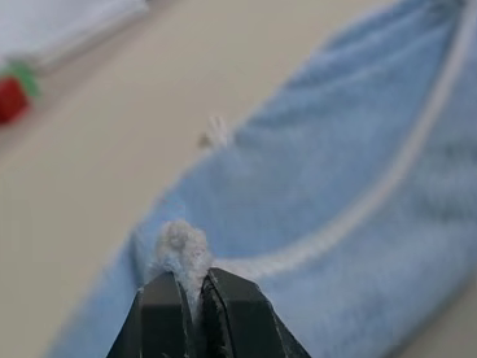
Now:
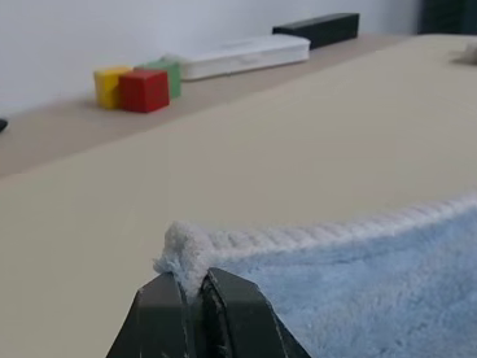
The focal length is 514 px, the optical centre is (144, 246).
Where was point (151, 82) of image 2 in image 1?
[4, 93]
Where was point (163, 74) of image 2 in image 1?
[13, 80]
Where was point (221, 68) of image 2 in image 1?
[67, 48]
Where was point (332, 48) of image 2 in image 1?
out of view
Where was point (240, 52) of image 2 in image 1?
[80, 26]
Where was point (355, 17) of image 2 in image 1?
out of view
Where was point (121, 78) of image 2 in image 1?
out of view
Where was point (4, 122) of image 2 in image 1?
out of view
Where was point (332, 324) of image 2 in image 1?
hidden
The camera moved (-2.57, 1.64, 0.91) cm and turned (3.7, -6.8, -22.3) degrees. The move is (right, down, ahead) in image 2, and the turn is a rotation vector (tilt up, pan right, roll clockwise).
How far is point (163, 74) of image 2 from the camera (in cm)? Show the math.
Same point in image 1: (13, 80)
Lens distortion: small
With the camera's turn undone = (13, 80) rotated by (-3.7, 6.8, 22.3) degrees = (140, 93)
Shift in x = 140 - 163 = -23 px
Pixels from centre = 140 - 144 = -4 px
Depth = (focal length * move right - pixels from centre * move ahead) / shift = (514 * (-2.57) - (-4) * 0.91) / (-23) = (-1320.98 - (-3.64)) / (-23) = -1317.34 / (-23) = 57.3 cm
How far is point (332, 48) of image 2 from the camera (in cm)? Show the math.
Same point in image 1: out of view, so can't triangulate
Depth by eye ~ 80.0 cm
